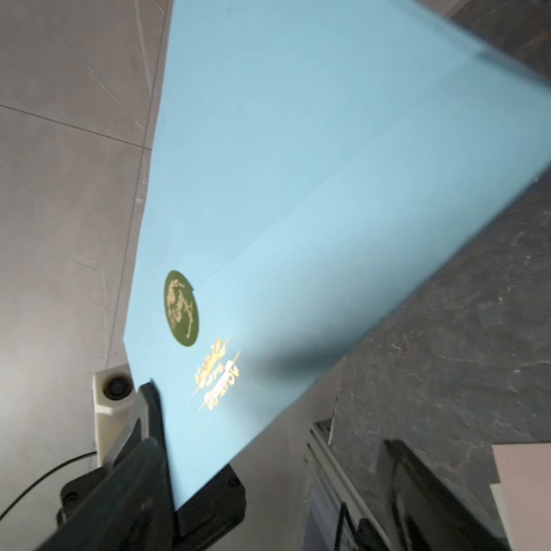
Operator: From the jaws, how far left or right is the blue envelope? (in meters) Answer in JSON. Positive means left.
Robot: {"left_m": -0.013}
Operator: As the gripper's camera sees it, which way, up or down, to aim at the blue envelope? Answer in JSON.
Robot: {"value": "up"}
